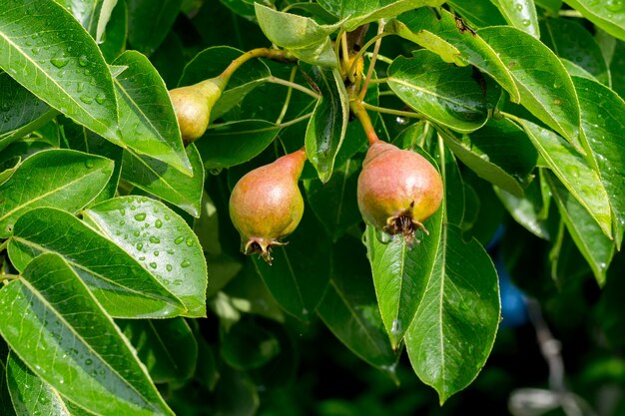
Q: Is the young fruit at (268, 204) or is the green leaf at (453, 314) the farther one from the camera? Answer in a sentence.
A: In terms of distance to the camera, between the young fruit at (268, 204) and the green leaf at (453, 314) the larger belongs to the green leaf.
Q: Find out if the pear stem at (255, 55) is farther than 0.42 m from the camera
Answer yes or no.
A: yes
